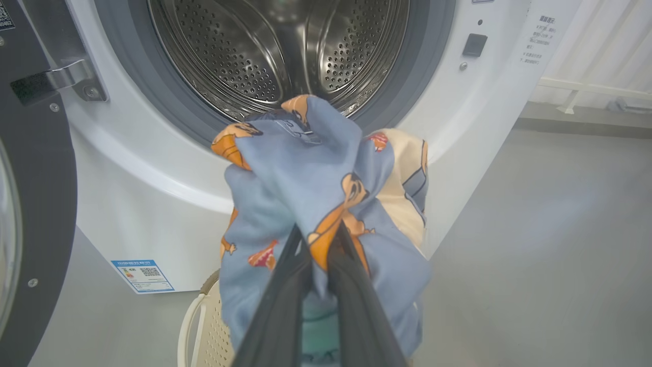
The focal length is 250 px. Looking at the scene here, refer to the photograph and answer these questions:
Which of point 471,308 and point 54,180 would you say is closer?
point 54,180

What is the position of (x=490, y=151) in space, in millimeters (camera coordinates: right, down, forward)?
(230, -36, 343)

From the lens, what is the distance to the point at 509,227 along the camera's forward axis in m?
0.68

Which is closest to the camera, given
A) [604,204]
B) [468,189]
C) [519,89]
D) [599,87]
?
[519,89]

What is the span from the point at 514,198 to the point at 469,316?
0.49 metres

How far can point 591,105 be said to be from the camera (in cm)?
119.8

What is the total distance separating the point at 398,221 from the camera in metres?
0.13

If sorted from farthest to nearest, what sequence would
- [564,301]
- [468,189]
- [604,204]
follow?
[604,204] > [564,301] > [468,189]

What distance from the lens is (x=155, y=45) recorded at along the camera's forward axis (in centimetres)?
24.1

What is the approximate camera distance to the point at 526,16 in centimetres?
23.6

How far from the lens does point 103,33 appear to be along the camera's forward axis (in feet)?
0.68

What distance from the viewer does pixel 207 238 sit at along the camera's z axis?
369mm

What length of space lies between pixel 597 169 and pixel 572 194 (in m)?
0.30

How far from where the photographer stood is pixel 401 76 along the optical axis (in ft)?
0.96

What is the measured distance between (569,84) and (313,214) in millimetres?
1641

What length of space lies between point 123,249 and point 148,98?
0.25m

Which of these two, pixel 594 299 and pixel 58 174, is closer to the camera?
pixel 58 174

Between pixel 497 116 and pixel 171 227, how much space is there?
0.46 m

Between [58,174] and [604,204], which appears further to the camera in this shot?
[604,204]

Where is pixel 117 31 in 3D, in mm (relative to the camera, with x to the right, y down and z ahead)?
(-184, -129, 208)

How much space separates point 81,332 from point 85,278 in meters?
0.12

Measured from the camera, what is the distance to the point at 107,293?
459mm

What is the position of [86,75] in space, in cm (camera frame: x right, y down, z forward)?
(-22.1, -9.5, 21.8)
